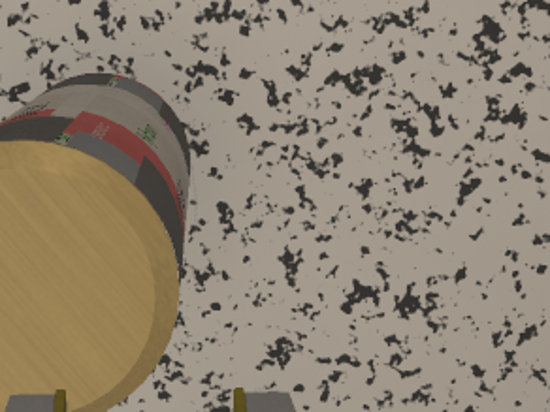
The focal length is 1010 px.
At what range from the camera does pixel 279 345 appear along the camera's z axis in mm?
318

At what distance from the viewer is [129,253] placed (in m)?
0.171

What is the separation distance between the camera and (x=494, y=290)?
318 millimetres

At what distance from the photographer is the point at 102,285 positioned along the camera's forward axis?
171 millimetres

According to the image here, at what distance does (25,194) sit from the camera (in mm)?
167

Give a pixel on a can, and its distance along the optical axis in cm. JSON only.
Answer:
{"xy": [46, 253], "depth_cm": 17.0}

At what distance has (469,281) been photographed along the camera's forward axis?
31.7 centimetres

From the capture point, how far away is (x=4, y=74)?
294 millimetres

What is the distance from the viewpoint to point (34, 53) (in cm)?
29.3
